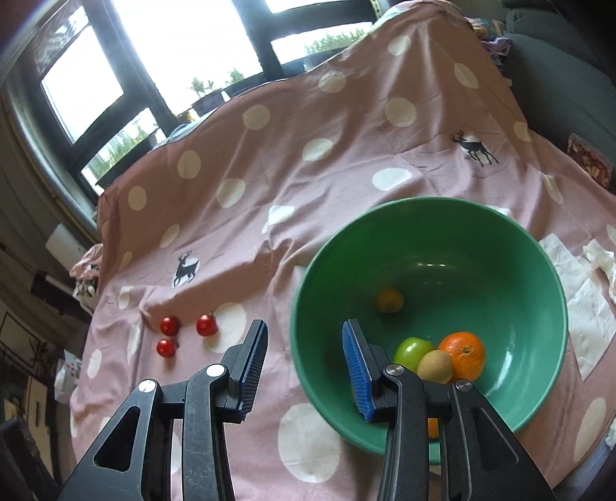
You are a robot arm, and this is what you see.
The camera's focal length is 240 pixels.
the small yellow fruit at pixel (390, 300) breadth: 3 centimetres
the small yellow fruit at pixel (390, 300) or the kiwi farther away: The small yellow fruit
the green bowl camera range: 18 centimetres
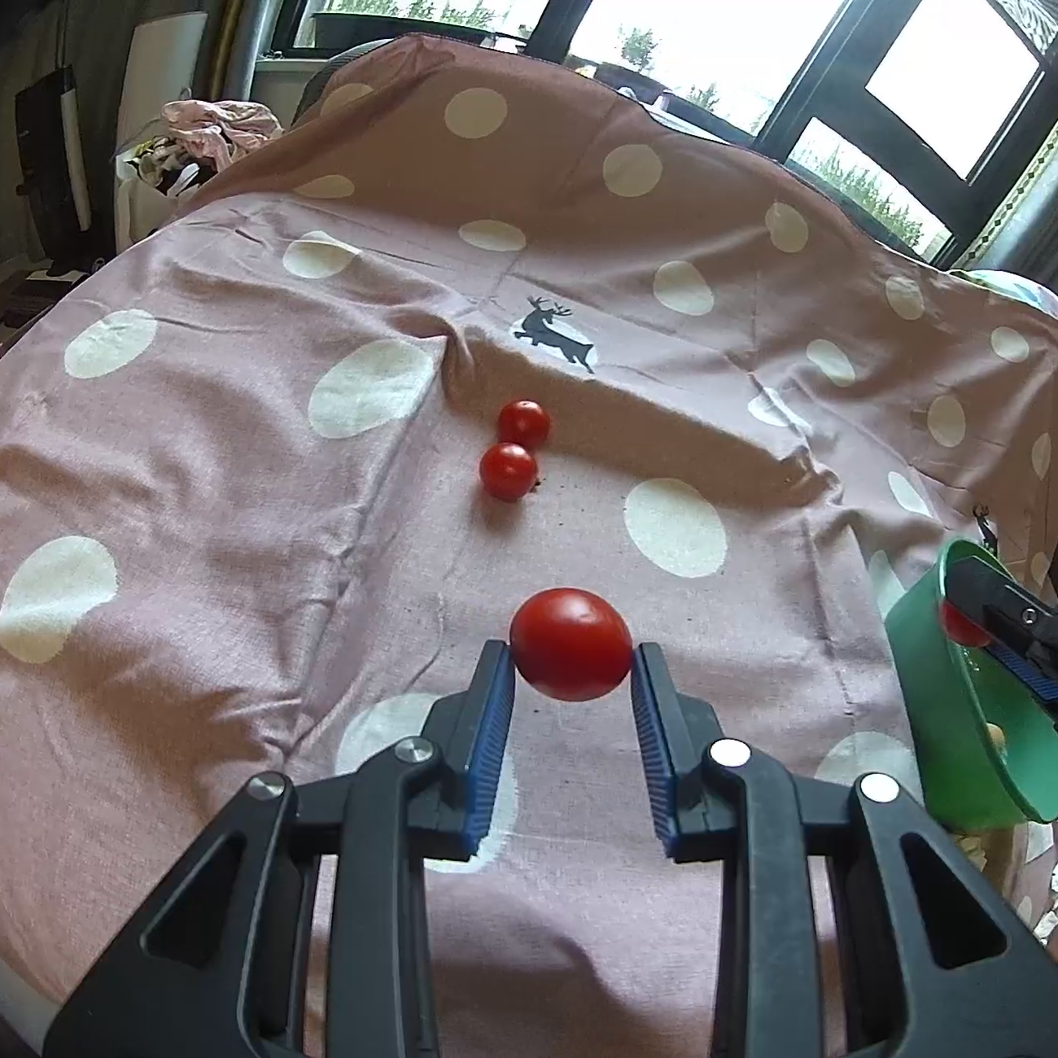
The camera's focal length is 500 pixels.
the smooth red tomato breadth: 3 centimetres
the smooth red tomato camera range: 11 centimetres
